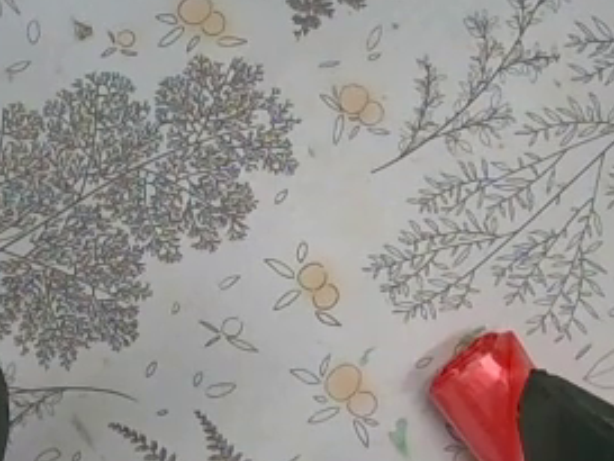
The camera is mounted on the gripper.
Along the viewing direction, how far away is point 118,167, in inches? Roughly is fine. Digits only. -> 11
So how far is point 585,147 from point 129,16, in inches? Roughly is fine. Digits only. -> 6
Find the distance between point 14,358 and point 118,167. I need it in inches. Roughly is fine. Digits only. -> 3
